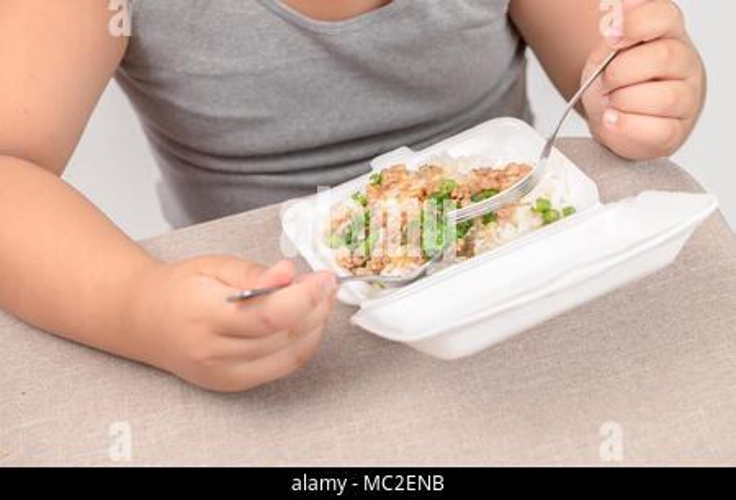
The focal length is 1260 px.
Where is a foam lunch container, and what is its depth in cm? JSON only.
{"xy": [511, 265], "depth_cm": 65.0}
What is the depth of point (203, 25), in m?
0.801
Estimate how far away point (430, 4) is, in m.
0.824
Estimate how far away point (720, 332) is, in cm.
65.1
